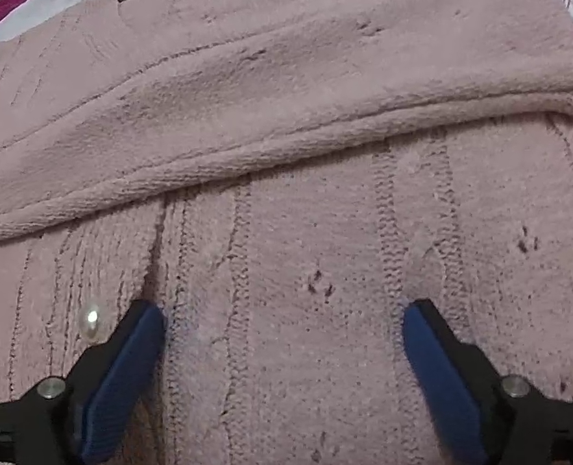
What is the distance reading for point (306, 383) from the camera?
0.315 ft

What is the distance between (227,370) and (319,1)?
0.175m

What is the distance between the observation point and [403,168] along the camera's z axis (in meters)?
0.119

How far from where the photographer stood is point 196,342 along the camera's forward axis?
4.14 inches

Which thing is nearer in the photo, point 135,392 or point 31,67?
point 135,392

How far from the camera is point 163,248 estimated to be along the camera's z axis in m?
0.120

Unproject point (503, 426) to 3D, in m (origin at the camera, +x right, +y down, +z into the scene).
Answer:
(0.044, 0.040, 0.066)

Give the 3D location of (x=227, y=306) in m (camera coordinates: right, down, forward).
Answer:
(-0.016, 0.021, 0.109)

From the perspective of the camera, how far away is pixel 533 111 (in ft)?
0.379

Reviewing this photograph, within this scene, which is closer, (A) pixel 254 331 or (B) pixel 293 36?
(A) pixel 254 331

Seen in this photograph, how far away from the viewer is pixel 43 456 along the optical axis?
54mm

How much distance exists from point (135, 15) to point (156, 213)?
0.183 metres

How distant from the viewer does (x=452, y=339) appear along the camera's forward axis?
3.40 inches

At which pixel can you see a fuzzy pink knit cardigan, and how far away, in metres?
[329, 96], 0.129 metres

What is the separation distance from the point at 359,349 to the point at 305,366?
1.4 cm

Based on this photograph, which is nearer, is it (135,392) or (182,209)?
(135,392)

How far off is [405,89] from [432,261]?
2.31 inches

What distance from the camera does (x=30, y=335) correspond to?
0.115 m
